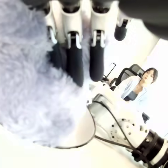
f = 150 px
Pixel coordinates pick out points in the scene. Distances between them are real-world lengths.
The Euclidean distance from point <132, 111> to point <97, 107> measures 0.059 m.
Looking through the camera, point <127, 158> is about 0.249 m away.
The depth of point <100, 113> is 0.238 m.
From the viewpoint of this photo, point <131, 132> is 0.218 m away.
The range from the camera to point <117, 122> is 0.228 m.
